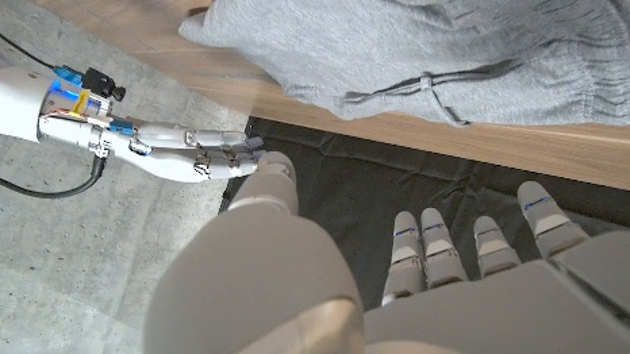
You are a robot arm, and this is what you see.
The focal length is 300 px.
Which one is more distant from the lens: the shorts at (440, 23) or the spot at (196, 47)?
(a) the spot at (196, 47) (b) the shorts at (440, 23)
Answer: a
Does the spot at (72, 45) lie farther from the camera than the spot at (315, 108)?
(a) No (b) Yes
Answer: b
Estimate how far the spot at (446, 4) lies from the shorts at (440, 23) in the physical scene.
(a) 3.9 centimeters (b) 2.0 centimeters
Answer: b
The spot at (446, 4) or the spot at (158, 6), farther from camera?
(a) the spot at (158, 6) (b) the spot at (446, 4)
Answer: a
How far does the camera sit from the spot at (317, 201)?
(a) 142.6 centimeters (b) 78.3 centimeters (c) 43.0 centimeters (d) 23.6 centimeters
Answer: b
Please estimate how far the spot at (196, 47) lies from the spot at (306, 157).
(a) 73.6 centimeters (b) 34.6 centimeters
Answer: b
